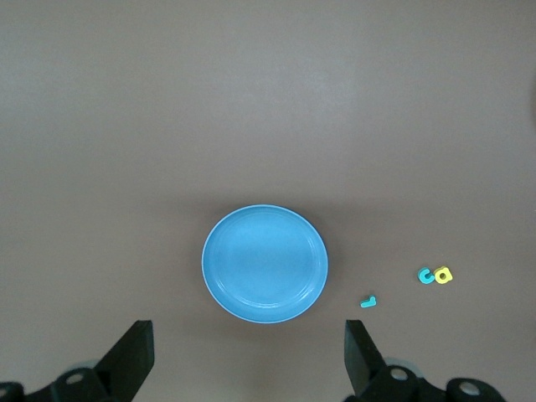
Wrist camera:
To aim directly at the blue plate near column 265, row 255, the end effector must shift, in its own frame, down.
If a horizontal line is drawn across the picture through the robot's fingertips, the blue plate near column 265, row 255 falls above it.
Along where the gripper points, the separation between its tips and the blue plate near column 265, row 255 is 14.0 inches.
